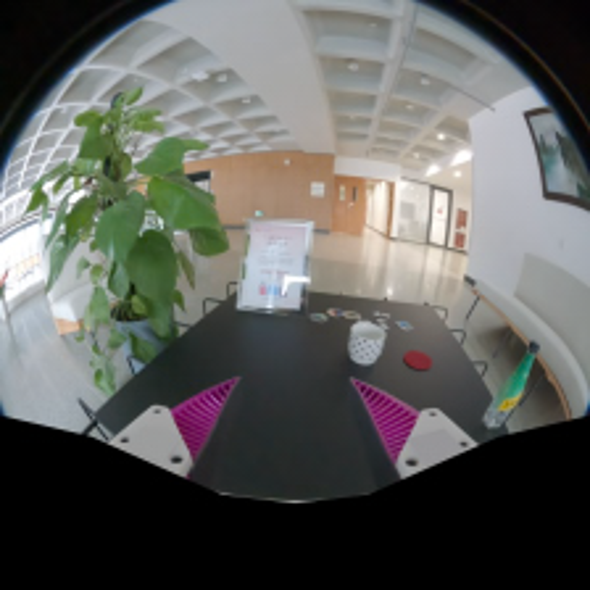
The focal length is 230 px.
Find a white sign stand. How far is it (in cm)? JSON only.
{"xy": [275, 262], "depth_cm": 79.9}
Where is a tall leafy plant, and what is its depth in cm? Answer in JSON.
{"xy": [127, 212], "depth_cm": 42.2}
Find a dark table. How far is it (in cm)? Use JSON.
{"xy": [277, 383], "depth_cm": 47.8}
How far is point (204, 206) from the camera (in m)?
0.564
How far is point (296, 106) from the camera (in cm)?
320.2
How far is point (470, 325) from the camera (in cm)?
164.5
